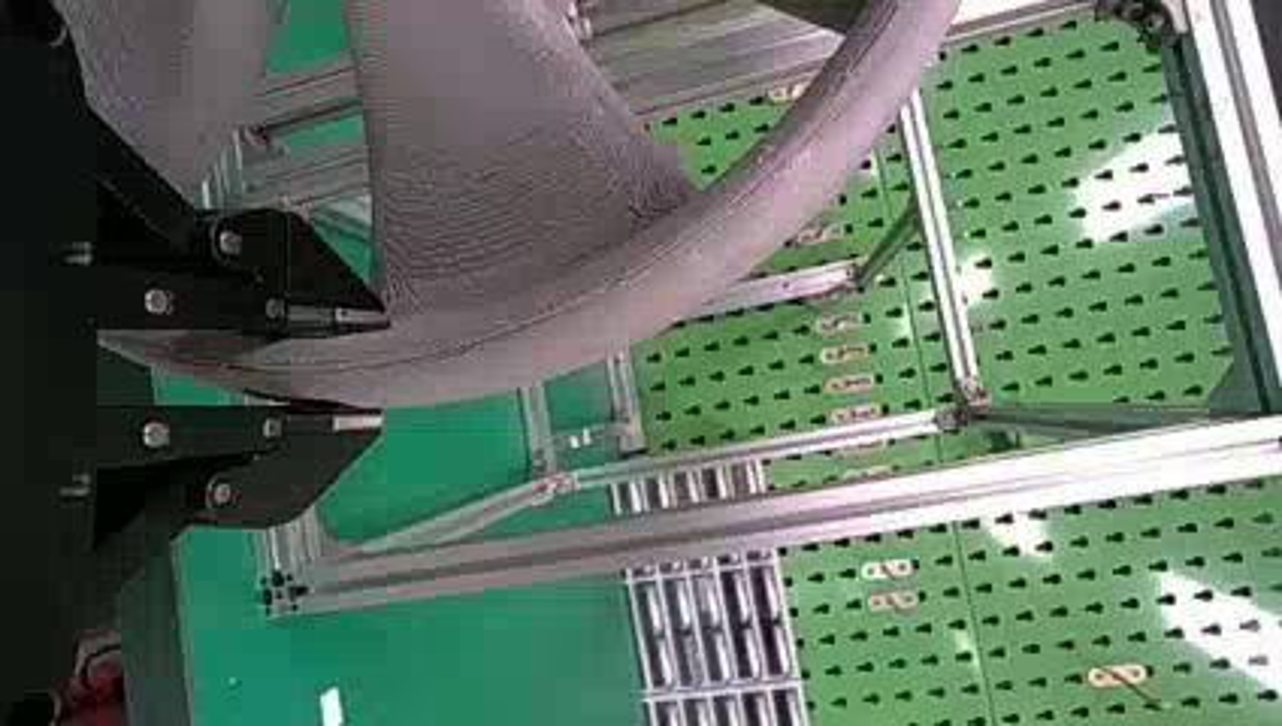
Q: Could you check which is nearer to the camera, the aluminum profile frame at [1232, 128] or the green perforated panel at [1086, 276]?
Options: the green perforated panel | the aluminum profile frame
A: the aluminum profile frame
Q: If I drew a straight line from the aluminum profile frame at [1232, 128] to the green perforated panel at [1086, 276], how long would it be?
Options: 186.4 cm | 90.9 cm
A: 90.9 cm
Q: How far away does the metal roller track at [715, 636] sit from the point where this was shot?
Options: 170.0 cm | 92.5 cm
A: 92.5 cm
